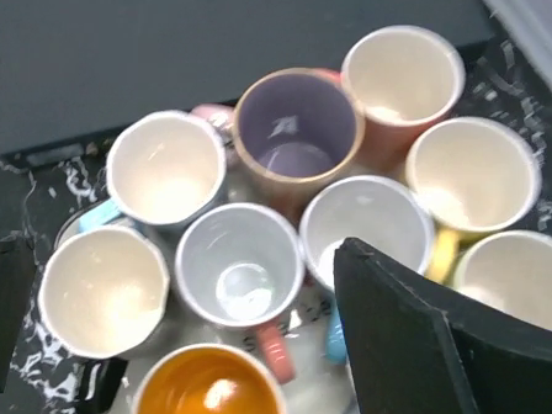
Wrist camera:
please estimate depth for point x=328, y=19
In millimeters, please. around 481 millimeters
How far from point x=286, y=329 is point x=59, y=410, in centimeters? around 19.2 centimeters
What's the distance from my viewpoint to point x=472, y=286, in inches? around 13.7 inches
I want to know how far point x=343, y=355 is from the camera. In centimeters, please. around 34.4 centimeters
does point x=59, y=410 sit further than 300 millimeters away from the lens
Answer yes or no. yes
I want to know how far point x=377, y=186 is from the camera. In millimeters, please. around 359 millimeters
